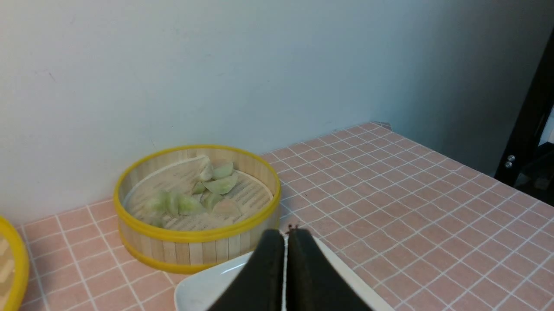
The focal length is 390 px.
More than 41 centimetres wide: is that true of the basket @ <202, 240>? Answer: no
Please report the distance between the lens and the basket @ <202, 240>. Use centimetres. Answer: roughly 52.6 centimetres
